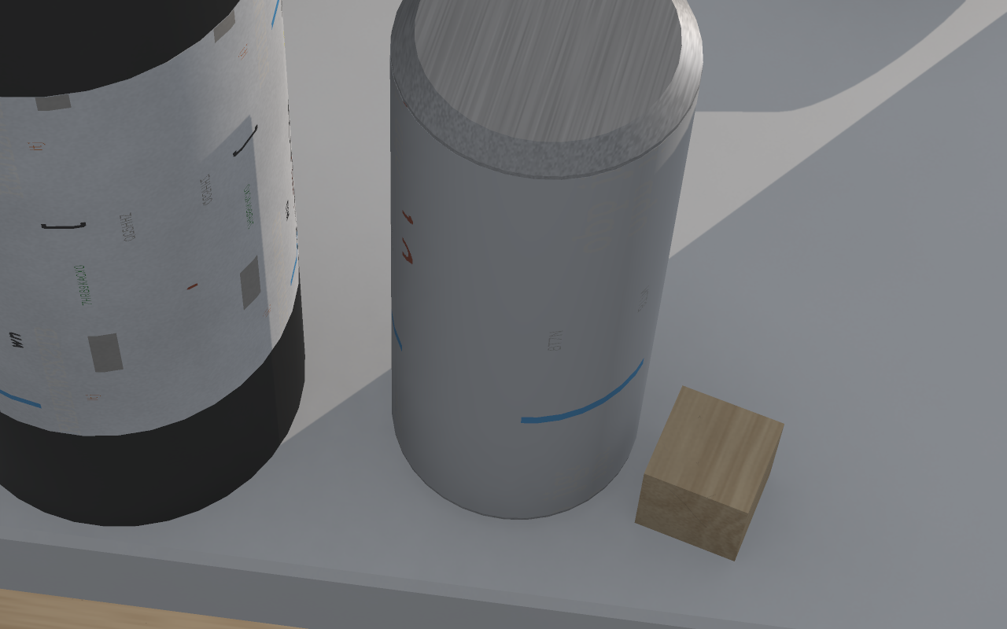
Tell me the distance from the camera to the surface at (662, 320). [inches]
20.6 inches.
If I drew a straight line from the can at (531, 237) to the surface at (954, 379), how long would it be in inches?
6.1 inches.
Which one is closer up, the surface at (634, 64) or the cube at (708, 472)?
The surface at (634, 64).
What's the camera's distance to the surface at (615, 159) in inches?
15.2 inches.
Is the separation between the can at (531, 237) and the camera under 7.3 inches?
No.
When you look at this photo, can you tell me which of the two, the surface at (507, 139) or the surface at (954, 379), is positioned farther away from the camera that took it?
The surface at (954, 379).
Camera distance of the surface at (578, 340) in inches?
17.0 inches.
More than 32 inches between the camera and the surface at (554, 488)?
No.
